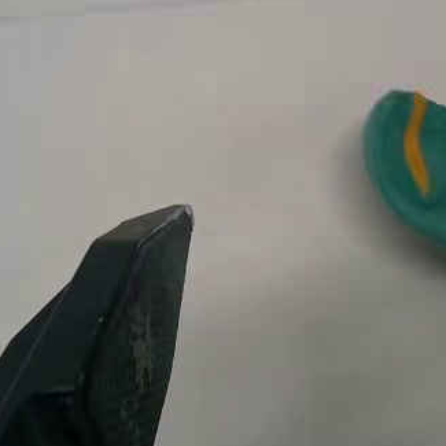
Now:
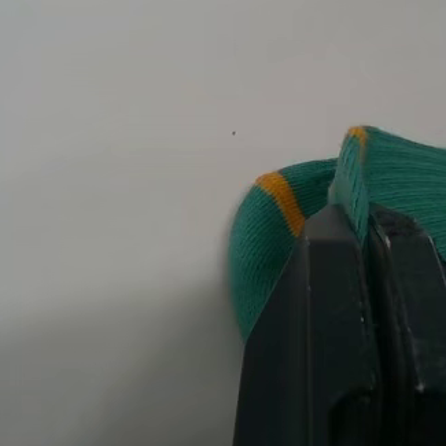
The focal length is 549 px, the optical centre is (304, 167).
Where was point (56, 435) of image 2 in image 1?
out of view
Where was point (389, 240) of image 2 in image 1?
on the gripper
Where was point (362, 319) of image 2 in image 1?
on the gripper
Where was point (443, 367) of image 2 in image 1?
on the gripper
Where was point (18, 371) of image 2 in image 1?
out of view
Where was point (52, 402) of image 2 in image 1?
out of view
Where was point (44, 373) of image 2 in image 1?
out of view
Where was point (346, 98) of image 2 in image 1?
out of view
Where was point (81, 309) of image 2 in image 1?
out of view
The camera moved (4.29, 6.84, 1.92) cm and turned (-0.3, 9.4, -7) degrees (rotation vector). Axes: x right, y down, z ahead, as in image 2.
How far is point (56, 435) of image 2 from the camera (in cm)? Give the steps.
Match in image 1: out of view, so can't triangulate
Estimated depth: about 9.5 cm
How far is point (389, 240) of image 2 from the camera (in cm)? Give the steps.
Match in image 1: it moves with the camera, so can't triangulate
Estimated depth: about 7.5 cm
